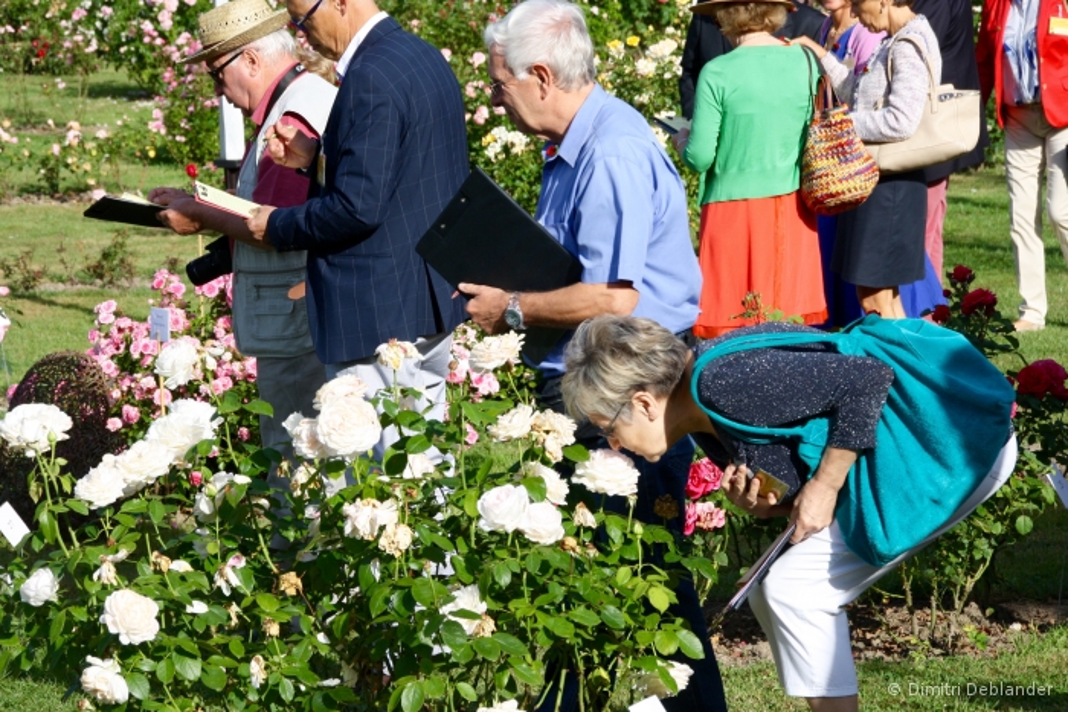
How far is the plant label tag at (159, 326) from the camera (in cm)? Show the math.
Endpoints: (159, 307), (159, 342)
Real size ~ 11.1 cm
Size in pixels = 342 - 307 = 35 px
Focal length ~ 2850 px
Depth = focal length * real size / size in pixels = 2850 * 11.1 / 35 = 903.9 cm
